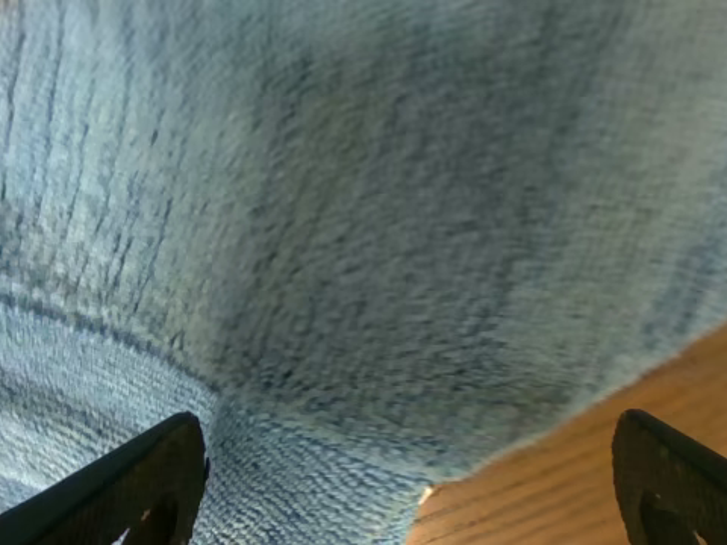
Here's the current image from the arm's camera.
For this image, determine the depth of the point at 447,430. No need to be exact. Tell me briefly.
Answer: Roughly 118 millimeters.
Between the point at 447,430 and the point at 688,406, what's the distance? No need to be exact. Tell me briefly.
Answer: Looks like 60 millimeters.
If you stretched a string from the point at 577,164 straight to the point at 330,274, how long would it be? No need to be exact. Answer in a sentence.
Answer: That's roughly 62 millimeters.
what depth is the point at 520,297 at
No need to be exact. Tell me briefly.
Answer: Close to 115 millimeters.
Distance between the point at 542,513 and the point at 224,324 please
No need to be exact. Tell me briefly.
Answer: About 93 millimeters, straight-line.
